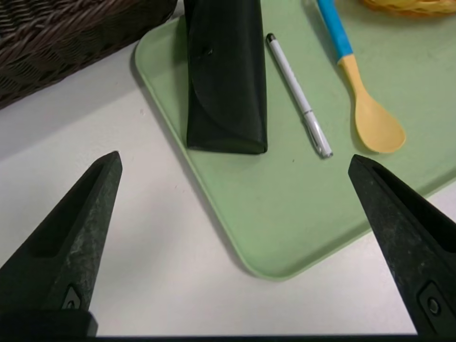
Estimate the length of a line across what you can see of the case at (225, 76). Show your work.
Actual span ≈ 6.8 cm
Endpoints: (188, 77), (265, 76)
Span in the image = √((265 - 188)² + (77 - 76)²) = 77 px
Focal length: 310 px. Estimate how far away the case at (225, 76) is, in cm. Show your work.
Distance = focal length × actual span / span in the image = 310 × 6.8 / 77 = 27.4 cm
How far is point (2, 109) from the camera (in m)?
0.306
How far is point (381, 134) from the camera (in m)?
0.289
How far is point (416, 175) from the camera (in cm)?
28.9
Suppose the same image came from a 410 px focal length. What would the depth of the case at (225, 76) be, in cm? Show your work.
Distance = focal length × actual span / span in the image = 410 × 6.8 / 77 = 36.2 cm
